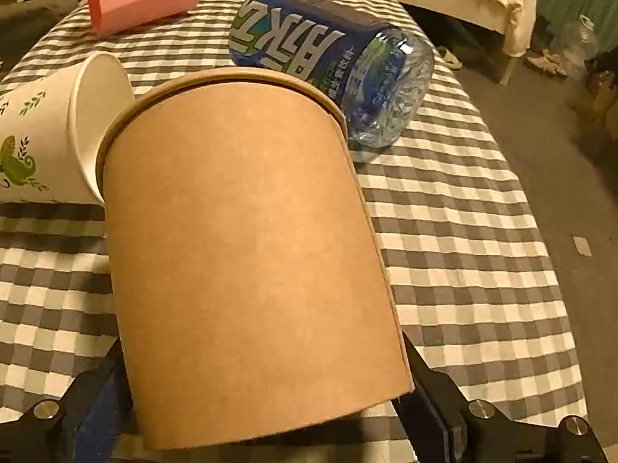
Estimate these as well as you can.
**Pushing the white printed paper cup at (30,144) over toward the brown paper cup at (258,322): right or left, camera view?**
right

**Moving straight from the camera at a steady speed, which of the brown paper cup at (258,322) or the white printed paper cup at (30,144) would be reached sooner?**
the brown paper cup

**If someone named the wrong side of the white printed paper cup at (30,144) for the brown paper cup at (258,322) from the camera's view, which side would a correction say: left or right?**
right

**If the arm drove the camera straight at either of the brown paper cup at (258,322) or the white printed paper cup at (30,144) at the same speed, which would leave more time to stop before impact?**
the white printed paper cup

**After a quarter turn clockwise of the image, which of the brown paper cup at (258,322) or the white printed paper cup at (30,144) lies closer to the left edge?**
the brown paper cup

